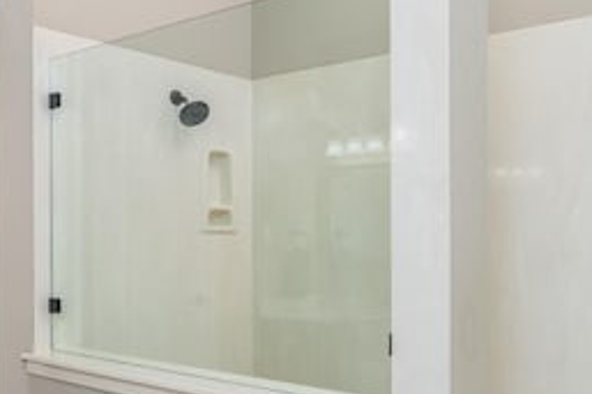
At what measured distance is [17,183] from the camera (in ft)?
8.32

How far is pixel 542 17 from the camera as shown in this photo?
2.16 metres

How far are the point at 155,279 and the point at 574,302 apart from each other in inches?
57.1

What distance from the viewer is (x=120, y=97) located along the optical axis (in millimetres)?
2616

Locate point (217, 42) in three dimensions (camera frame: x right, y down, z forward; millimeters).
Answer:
(-252, -534, 2540)

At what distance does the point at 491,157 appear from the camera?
2251 mm

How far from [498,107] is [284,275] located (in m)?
0.90

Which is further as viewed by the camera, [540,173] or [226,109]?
[226,109]

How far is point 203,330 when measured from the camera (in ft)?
7.67

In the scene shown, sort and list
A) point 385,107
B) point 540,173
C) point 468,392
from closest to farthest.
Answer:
point 468,392 → point 385,107 → point 540,173

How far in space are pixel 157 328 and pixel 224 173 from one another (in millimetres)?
581

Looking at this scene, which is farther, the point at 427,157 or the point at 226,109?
the point at 226,109

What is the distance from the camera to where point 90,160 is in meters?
2.62

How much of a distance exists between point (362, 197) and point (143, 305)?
3.43 feet

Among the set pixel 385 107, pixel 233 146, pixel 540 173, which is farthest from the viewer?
pixel 233 146

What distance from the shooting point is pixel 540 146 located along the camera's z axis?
212cm

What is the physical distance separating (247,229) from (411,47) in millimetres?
1140

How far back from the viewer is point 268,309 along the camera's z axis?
228 centimetres

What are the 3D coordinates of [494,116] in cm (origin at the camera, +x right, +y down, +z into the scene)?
(67, -27, 224)

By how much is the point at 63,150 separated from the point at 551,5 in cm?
174

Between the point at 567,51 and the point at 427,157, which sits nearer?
the point at 427,157

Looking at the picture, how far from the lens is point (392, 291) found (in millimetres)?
1460

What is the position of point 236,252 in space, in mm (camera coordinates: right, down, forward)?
(-192, 197, 2455)
